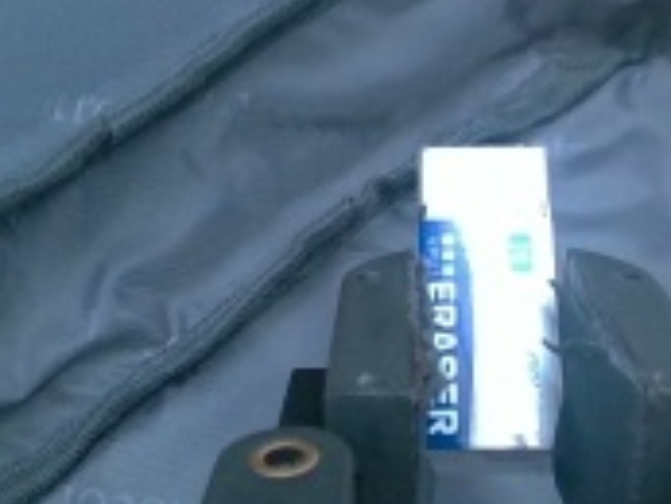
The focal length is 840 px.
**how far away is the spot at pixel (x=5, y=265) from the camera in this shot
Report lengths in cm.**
I'd say 15.2 cm.

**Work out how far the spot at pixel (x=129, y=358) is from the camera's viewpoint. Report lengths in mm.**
About 158 mm.

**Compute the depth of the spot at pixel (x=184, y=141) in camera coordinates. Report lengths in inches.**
The depth is 6.3 in.

